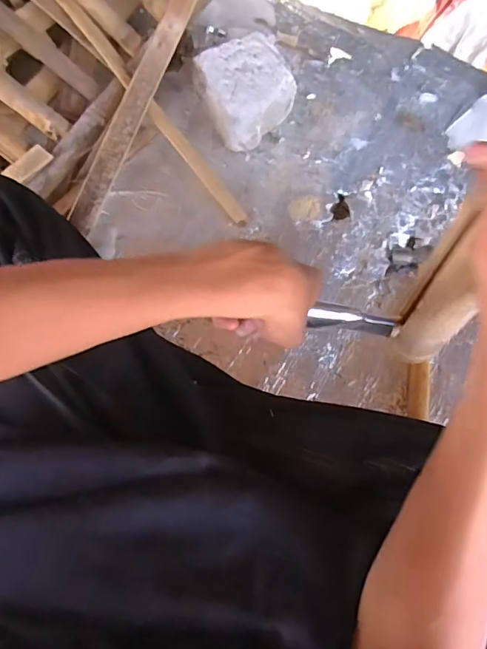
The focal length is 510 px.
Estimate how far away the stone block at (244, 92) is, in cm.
73.4
